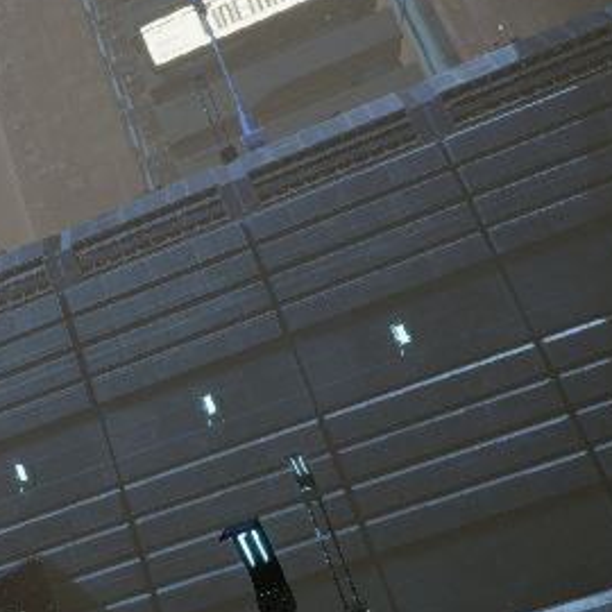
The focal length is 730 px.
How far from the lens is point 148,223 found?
2188 cm

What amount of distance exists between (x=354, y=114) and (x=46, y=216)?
4695 cm

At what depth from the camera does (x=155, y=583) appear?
20473mm

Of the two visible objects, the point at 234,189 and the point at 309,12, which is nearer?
the point at 234,189

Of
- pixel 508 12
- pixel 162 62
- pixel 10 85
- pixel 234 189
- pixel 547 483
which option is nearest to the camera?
pixel 547 483

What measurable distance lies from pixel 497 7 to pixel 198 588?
146 feet

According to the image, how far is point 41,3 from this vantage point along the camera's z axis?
64.0 meters

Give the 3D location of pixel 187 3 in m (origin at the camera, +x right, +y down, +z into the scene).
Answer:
(-5.81, -14.86, 33.66)

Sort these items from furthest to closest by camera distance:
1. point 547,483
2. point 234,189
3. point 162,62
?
point 162,62, point 234,189, point 547,483

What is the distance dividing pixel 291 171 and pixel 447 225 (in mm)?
4774

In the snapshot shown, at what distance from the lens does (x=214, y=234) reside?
69.7 feet

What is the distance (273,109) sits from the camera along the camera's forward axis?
114ft

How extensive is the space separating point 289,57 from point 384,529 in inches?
872

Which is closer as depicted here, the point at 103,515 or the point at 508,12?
the point at 103,515

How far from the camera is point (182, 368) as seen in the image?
2094cm

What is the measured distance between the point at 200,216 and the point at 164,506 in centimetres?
843

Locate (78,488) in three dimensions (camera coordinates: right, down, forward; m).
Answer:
(-6.70, 5.26, 20.99)

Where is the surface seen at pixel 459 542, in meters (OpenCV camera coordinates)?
(3.65, 5.89, 20.45)

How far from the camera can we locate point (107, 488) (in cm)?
2117

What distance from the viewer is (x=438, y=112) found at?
21676 mm

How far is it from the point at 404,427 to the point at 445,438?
1.04 metres

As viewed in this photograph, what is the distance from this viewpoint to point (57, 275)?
21819mm
